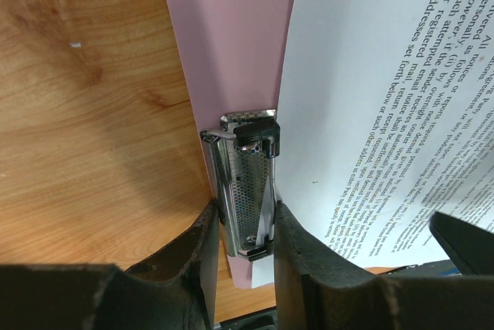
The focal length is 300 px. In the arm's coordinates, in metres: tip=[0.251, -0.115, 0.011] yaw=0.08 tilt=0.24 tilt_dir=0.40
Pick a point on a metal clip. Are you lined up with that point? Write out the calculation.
Metal clip: at (245, 183)
Spot straight below the gripper: (247, 207)
Offset right in the picture ~ -0.003 m
Offset up in the picture ~ 0.025 m
Picture right, in the arm's axes = (cos(yaw), sin(yaw)) = (cos(0.08), sin(0.08)) = (0.997, 0.080)
Picture up, in the arm's axes = (-sin(yaw), cos(yaw)) = (-0.080, 0.997)
Move = offset right * picture right + offset up * picture up = -0.003 * (0.997, 0.080) + 0.025 * (-0.080, 0.997) = (-0.005, 0.025) m
Goal = tip + move = (0.251, -0.115) + (-0.005, 0.025) = (0.246, -0.090) m
Length of the move = sqrt((-0.005)**2 + 0.025**2) = 0.025 m
Lined up (within 0.02 m)? 0.025 >= 0.02, so no
